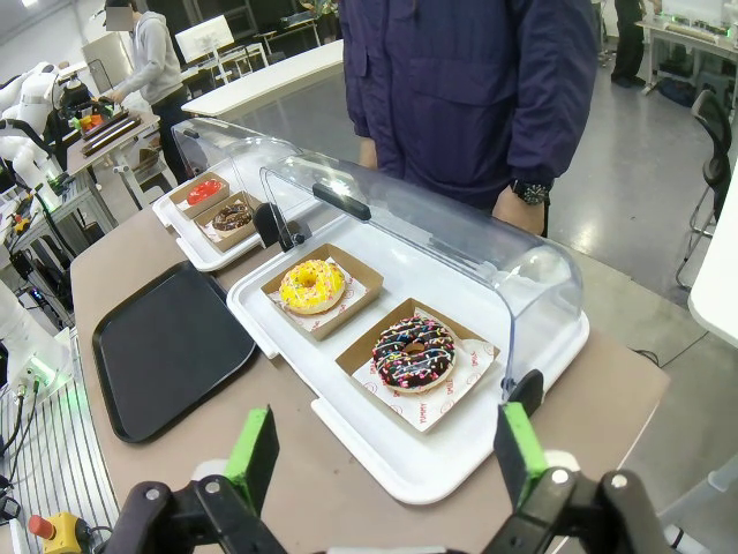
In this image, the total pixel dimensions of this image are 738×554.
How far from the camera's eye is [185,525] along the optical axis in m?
0.087

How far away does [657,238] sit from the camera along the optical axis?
1499 mm

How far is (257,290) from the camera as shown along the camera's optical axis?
2.073ft

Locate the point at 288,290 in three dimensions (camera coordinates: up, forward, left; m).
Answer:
(0.000, 0.567, 0.101)

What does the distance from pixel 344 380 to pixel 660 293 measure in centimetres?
141.2

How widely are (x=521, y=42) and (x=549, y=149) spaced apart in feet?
0.500

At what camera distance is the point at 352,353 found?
1.609 ft

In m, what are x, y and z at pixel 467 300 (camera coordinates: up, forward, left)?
(-0.013, 0.525, -0.134)

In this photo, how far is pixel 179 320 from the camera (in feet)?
2.169

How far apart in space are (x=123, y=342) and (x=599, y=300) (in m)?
1.465

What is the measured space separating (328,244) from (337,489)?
371 mm

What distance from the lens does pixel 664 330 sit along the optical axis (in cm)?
117.1

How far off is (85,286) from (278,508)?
0.736 metres

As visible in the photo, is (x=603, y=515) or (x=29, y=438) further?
(x=29, y=438)

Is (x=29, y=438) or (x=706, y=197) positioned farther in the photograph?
(x=706, y=197)

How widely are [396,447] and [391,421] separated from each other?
31mm

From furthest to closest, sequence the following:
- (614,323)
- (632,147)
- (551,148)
1. (632,147)
2. (614,323)
3. (551,148)

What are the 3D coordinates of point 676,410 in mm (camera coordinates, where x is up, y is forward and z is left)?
(-359, 974, -938)

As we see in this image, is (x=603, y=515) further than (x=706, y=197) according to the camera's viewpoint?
No

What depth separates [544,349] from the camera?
37.5 centimetres

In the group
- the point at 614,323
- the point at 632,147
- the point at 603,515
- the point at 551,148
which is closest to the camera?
the point at 603,515

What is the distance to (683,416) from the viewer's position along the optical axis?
951 millimetres

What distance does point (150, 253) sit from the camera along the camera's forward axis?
838mm
